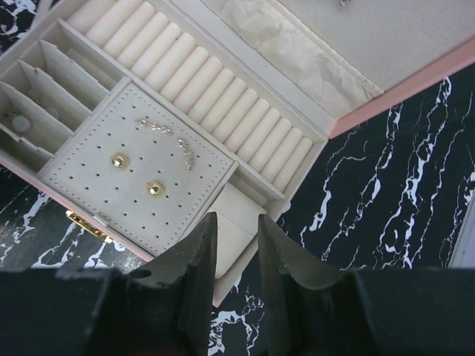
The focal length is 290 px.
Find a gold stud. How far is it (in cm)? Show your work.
Pixel: (119, 161)
Edges: (113, 155), (126, 168)
Apparent size = sqrt((126 - 113)^2 + (168 - 155)^2) = 18 px
Real size ≈ 1.3 cm
Depth = focal length * real size / apparent size = 290 * 1.3 / 18 = 20.9 cm
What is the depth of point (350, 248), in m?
0.352
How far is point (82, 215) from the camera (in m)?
0.201
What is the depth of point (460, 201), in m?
0.405
